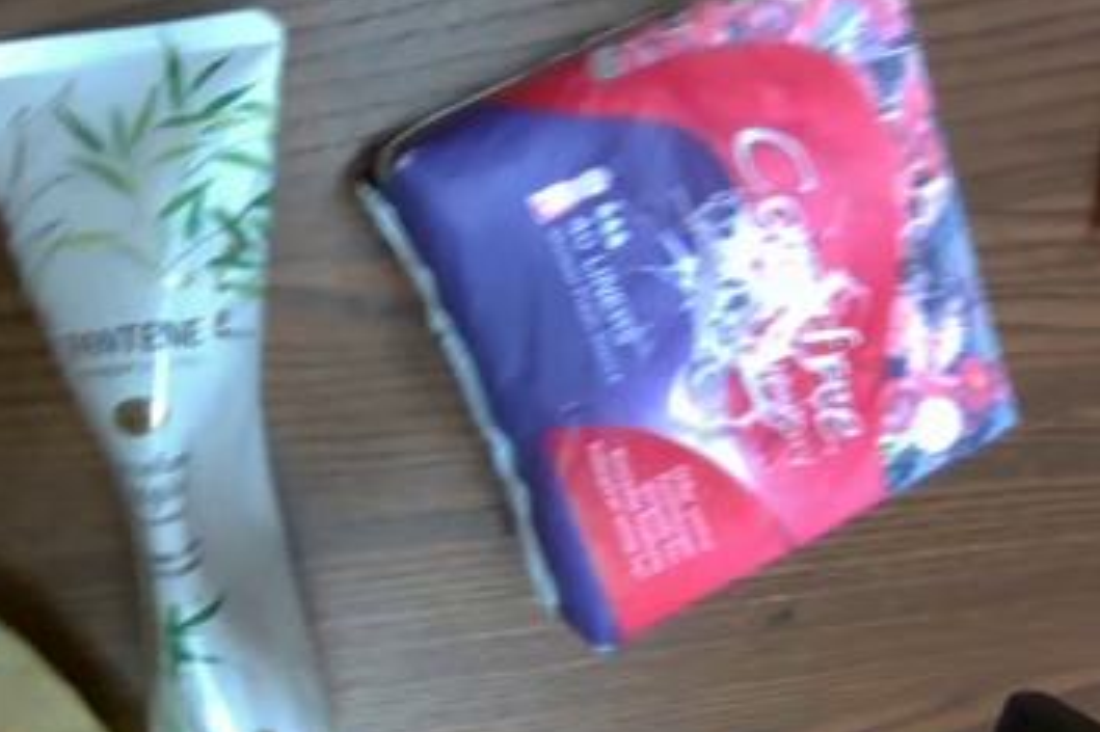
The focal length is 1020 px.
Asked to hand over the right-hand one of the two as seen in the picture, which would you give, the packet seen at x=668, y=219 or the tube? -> the packet
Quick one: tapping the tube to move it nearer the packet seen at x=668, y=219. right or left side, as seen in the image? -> left
